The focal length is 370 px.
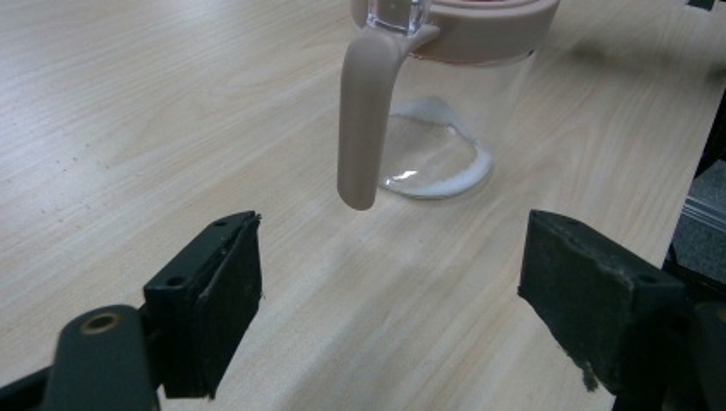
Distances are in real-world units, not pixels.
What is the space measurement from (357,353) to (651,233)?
0.512 ft

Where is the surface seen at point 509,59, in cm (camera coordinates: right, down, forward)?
(5.3, -5.3, 13.3)

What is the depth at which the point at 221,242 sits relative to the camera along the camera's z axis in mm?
80

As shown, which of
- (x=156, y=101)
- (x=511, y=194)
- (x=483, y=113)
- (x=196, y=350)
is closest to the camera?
(x=196, y=350)

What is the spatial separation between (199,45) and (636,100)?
31.9 centimetres

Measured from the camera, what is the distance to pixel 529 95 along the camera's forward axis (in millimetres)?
254

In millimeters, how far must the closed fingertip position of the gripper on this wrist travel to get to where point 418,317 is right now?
54

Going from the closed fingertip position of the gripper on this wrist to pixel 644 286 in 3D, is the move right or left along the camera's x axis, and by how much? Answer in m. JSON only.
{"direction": "right", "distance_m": 0.038}

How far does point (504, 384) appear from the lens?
135 millimetres

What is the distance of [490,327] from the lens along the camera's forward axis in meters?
0.148

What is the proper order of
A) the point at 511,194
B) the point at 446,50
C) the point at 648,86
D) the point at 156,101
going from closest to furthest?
the point at 446,50, the point at 511,194, the point at 156,101, the point at 648,86

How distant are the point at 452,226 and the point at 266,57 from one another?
0.627ft

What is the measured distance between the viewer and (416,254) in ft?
0.555

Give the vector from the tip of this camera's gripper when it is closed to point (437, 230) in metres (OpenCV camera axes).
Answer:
(0.026, 0.004, 0.065)

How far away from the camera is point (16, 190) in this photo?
18.4 centimetres

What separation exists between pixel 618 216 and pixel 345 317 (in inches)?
5.83

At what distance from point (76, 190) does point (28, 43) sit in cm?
17.5

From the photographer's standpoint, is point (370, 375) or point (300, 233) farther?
point (300, 233)

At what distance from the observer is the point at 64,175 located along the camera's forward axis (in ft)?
0.629

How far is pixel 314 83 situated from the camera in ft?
0.835

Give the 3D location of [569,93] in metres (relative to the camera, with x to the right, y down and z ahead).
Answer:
(0.144, -0.078, 0.257)

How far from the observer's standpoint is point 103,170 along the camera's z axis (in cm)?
19.5

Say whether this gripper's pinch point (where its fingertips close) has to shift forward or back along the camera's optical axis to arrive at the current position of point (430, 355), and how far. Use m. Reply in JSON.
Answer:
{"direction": "forward", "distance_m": 0.027}

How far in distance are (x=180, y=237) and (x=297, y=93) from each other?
0.405 feet

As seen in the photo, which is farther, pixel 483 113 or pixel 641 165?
pixel 641 165

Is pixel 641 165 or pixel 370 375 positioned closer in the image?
pixel 370 375

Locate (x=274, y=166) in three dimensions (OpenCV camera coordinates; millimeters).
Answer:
(-48, -21, 201)
